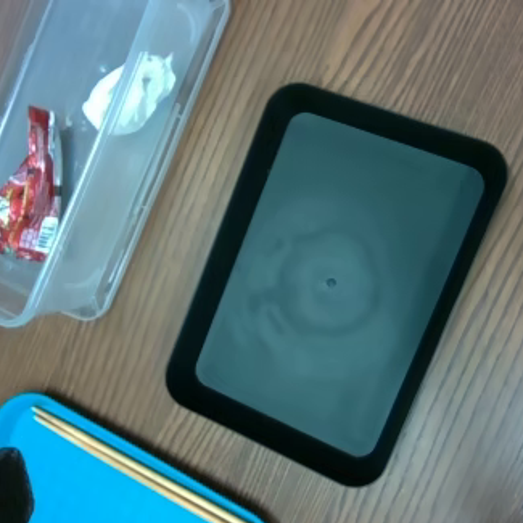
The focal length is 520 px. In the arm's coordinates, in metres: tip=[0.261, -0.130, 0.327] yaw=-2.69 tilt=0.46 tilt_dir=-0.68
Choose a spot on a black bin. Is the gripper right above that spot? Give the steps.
Black bin: at (337, 280)
Going straight down, the gripper lands at: (364, 325)
Offset right in the image ≈ -0.023 m
Offset up in the image ≈ 0.036 m
Image right, in the arm's axes = (cos(yaw), sin(yaw)) = (cos(-2.69), sin(-2.69)) = (-0.900, -0.436)
Image up, in the arm's axes = (-sin(yaw), cos(yaw)) = (0.436, -0.900)
Move = offset right × image right + offset up × image up = -0.023 × (-0.900, -0.436) + 0.036 × (0.436, -0.900) = (0.036, -0.022) m
Target = tip + move = (0.261, -0.130) + (0.036, -0.022) = (0.297, -0.152) m
Distance to move = √(0.036² + (-0.022)²) = 0.042 m
Lined up (within 0.02 m)? 0.042 ≥ 0.02, so no
